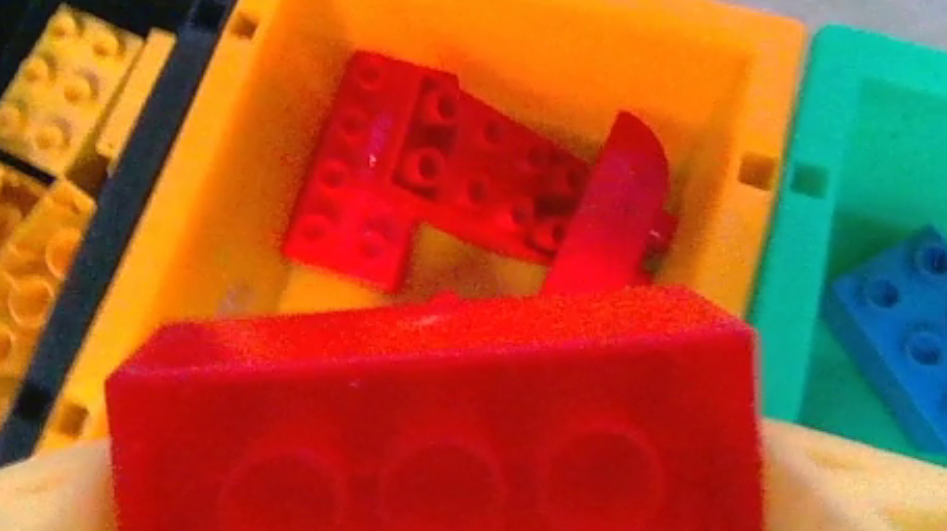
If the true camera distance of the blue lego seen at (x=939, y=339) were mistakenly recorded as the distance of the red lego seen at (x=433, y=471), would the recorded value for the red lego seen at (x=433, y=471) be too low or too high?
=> too high
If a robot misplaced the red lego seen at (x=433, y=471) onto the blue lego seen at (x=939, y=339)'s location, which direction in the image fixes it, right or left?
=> left
